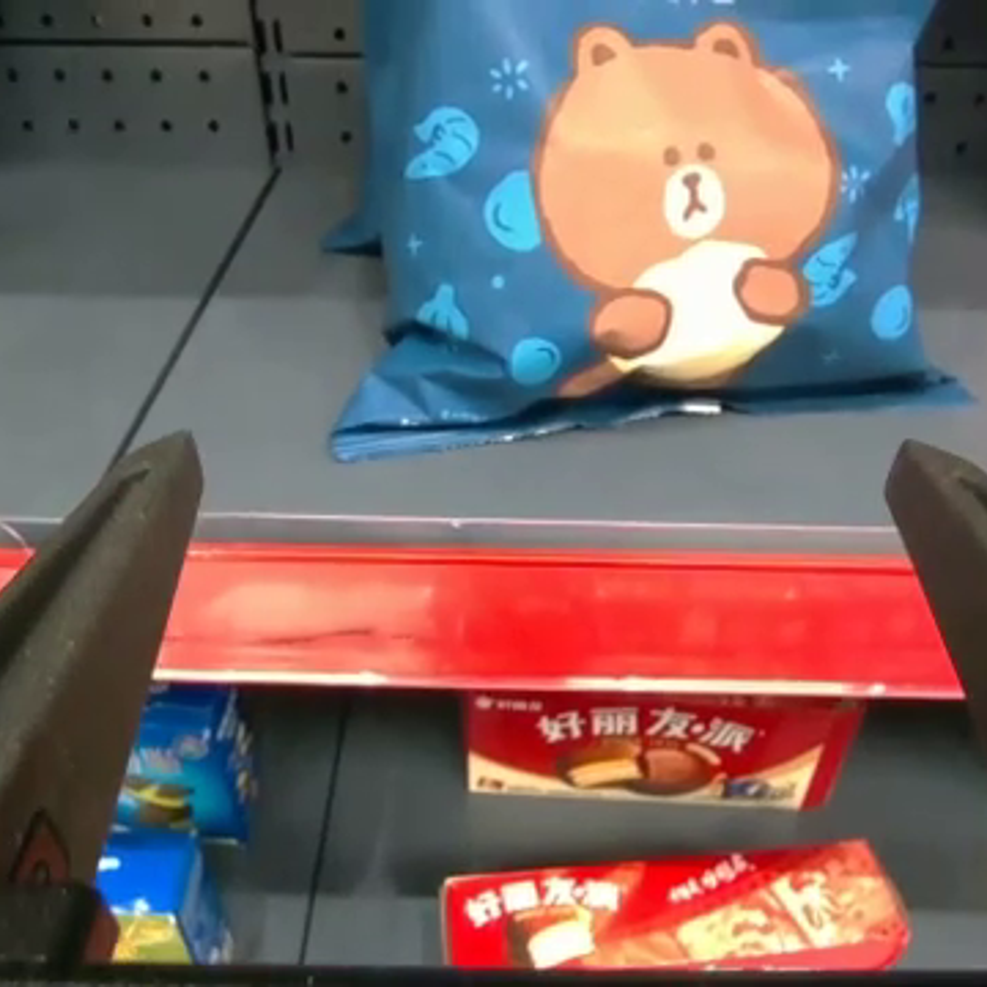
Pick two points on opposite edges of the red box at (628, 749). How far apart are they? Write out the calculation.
Actual span ~ 25.6 cm
Endpoints: (466, 746), (842, 753)
Span in the image = sqrt((842 - 466)**2 + (753 - 746)**2) = 376 px
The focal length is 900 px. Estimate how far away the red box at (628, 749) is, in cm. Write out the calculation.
Distance from the camera = focal length * actual span / span in the image = 900 * 25.6 / 376 = 61.3 cm
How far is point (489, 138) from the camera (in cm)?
25.9
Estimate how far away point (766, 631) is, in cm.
25.6
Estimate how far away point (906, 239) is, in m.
0.278
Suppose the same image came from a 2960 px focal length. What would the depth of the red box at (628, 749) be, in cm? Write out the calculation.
Distance from the camera = focal length * actual span / span in the image = 2960 * 25.6 / 376 = 201.5 cm
